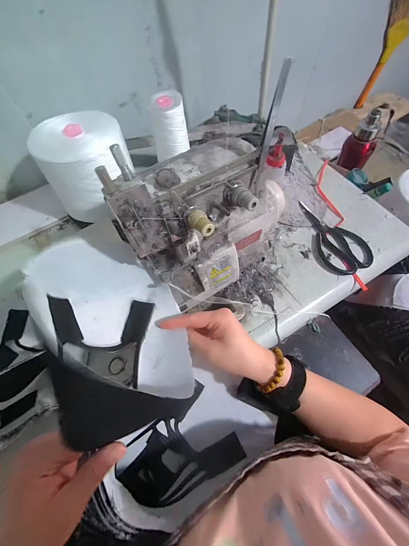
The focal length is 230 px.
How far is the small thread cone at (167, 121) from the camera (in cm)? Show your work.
Edge pixels: (163, 90), (173, 157)
Actual span ≈ 13.9 cm
Apparent span = √((173 - 163)² + (157 - 90)²) = 68 px
Depth = focal length × actual span / apparent span = 230 × 13.9 / 68 = 47.0 cm
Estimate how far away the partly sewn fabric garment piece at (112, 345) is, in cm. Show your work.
Edge pixels: (72, 238), (132, 433)
Actual span ≈ 24.4 cm
Apparent span = √((132 - 72)² + (433 - 238)²) = 204 px
Depth = focal length × actual span / apparent span = 230 × 24.4 / 204 = 27.5 cm
